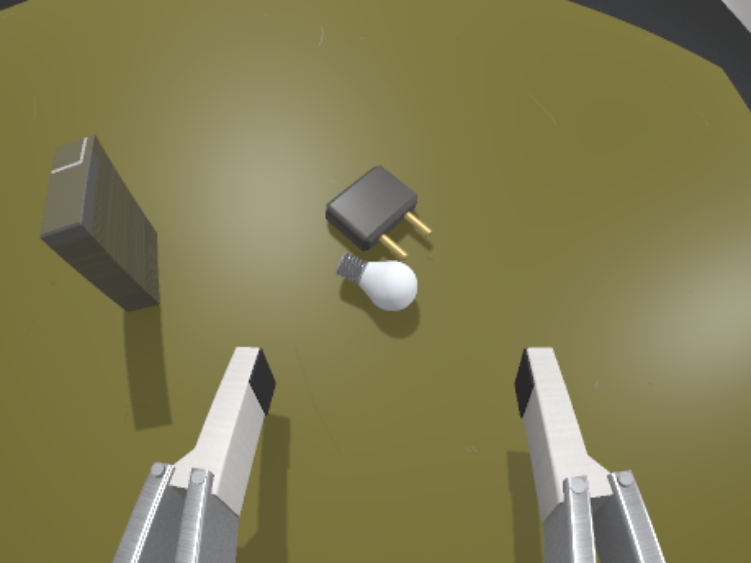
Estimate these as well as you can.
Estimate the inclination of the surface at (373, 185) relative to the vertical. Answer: 90 degrees.
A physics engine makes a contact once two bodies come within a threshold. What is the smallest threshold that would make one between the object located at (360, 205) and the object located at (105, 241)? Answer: 9 cm.
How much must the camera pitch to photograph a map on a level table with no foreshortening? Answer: 23 degrees.
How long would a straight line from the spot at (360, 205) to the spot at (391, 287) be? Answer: 5 cm.
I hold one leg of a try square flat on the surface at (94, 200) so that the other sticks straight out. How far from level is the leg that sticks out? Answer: 0 degrees.
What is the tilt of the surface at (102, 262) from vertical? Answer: 0 degrees.
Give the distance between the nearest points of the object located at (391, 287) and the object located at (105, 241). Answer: 9 cm.
